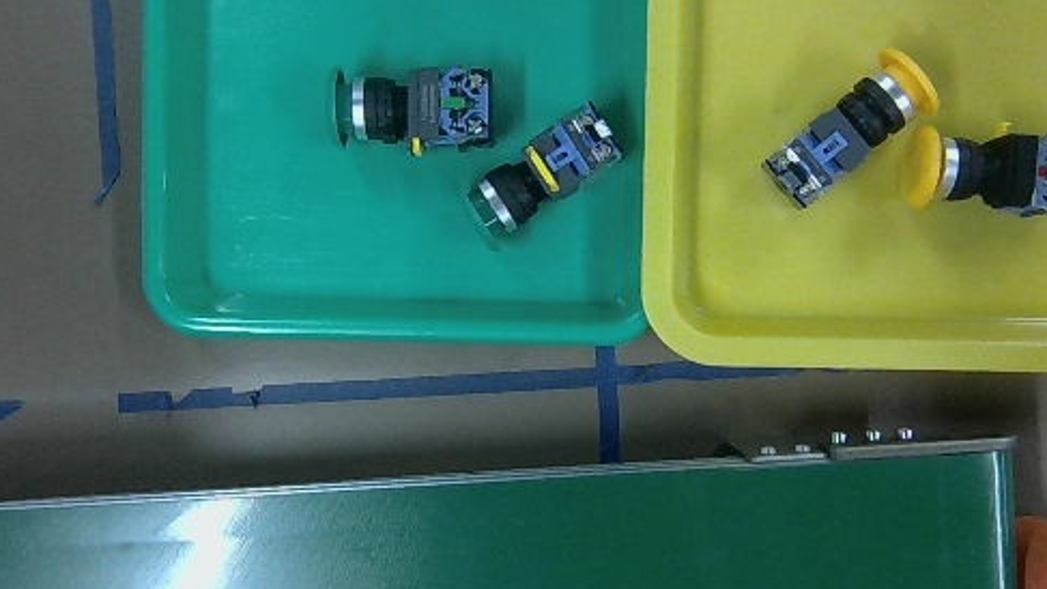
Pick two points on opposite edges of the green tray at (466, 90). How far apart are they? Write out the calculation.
Actual size ≈ 23.8 cm
Edge pixels: (146, 88), (641, 92)
Size in the image = √((641 − 146)² + (92 − 88)²) = 495 px
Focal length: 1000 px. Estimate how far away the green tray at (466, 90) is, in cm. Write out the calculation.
Depth = focal length × actual size / size in the image = 1000 × 23.8 / 495 = 48.1 cm
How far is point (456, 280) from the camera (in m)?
0.50
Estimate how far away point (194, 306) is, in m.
0.49
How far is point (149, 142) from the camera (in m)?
0.48
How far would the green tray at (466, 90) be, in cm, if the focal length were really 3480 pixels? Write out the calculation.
Depth = focal length × actual size / size in the image = 3480 × 23.8 / 495 = 167.3 cm
